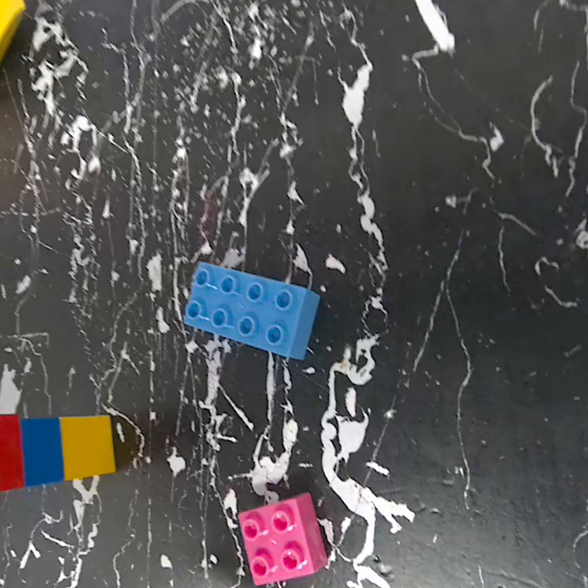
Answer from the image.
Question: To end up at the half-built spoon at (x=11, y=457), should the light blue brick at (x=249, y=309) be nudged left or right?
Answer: Left

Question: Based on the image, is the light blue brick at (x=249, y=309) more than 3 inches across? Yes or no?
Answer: No

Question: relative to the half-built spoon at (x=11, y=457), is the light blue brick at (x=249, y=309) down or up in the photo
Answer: Up

